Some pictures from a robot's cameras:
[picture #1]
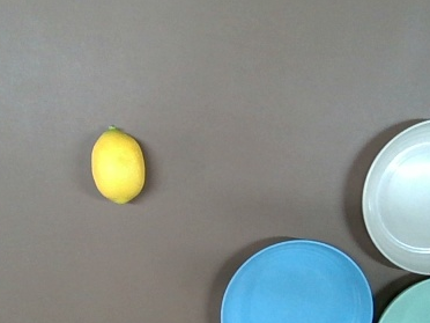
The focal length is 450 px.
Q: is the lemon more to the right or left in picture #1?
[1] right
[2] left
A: 2
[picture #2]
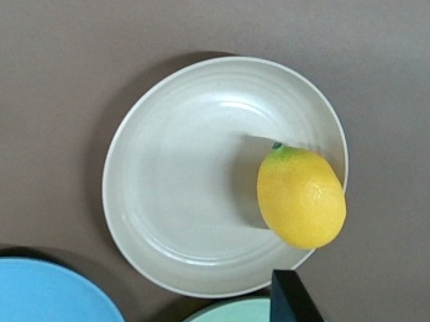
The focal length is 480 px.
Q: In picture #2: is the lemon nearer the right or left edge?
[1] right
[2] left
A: 1
